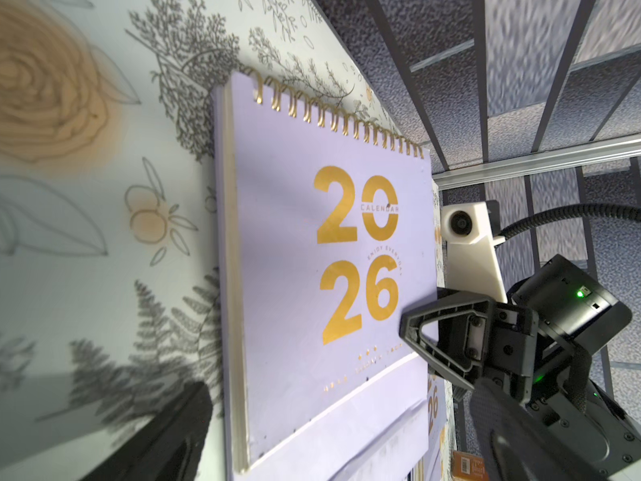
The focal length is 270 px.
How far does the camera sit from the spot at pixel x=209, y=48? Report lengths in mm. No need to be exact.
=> The range from the camera to the spot at pixel x=209, y=48 is 115 mm.
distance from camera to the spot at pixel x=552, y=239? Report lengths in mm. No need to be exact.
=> The distance from the camera to the spot at pixel x=552, y=239 is 551 mm.
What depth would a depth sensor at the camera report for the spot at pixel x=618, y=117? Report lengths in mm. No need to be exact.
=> The distance from the camera to the spot at pixel x=618, y=117 is 427 mm.
